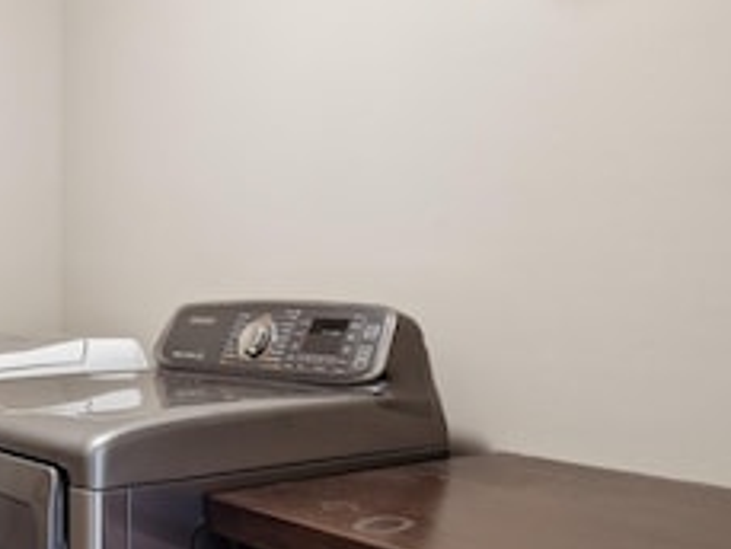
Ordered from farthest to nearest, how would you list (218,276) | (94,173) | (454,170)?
(94,173) → (218,276) → (454,170)

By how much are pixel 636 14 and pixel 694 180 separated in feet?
0.86

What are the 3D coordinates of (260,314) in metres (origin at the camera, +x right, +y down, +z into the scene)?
(-0.20, 0.07, 1.72)

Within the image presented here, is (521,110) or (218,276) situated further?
(218,276)

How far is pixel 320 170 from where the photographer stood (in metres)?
1.90

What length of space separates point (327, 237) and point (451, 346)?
36cm

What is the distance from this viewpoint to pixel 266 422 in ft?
4.16

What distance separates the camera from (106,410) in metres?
1.25

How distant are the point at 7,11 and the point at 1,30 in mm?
62

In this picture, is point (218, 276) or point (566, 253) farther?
point (218, 276)

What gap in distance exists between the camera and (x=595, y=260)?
4.91ft

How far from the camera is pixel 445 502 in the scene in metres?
1.20

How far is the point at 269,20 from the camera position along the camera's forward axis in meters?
2.01

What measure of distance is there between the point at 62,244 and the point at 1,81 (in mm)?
507

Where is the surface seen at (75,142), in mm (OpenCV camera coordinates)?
(-857, -390, 2650)

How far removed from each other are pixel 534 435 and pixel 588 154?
44cm

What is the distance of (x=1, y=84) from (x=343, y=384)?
5.40 ft

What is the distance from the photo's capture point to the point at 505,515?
114 cm

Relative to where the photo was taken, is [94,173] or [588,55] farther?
[94,173]

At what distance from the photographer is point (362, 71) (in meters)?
1.82

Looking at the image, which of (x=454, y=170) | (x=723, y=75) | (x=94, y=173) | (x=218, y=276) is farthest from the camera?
(x=94, y=173)

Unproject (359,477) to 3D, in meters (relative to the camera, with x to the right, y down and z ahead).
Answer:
(-0.02, 0.29, 1.34)

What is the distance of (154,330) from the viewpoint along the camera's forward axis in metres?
2.33
